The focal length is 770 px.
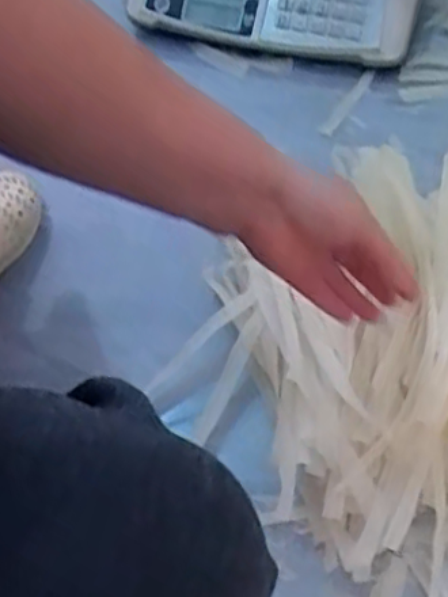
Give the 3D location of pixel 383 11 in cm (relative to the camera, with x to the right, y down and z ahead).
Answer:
(18.9, -32.7, 94.8)

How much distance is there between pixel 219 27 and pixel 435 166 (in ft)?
1.073

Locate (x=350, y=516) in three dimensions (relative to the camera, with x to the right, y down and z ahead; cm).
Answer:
(10.4, 18.0, 61.5)

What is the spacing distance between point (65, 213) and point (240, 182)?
454 millimetres

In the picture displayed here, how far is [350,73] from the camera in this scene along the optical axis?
97.4 centimetres

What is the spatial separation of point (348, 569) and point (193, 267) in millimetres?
354

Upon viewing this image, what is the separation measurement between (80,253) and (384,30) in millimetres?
437

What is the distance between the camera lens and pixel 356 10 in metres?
0.943

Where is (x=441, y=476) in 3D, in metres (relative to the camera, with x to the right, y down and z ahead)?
(0.174, 0.142, 0.593)

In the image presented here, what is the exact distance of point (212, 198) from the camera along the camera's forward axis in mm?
476

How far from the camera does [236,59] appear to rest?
1006 millimetres

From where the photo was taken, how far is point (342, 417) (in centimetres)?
61.7

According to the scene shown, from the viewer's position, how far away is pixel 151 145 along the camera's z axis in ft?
1.488

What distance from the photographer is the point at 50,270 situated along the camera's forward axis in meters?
0.886

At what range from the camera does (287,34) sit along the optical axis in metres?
0.974

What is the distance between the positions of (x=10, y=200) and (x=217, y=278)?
23.5 centimetres

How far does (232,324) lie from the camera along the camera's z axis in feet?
2.475
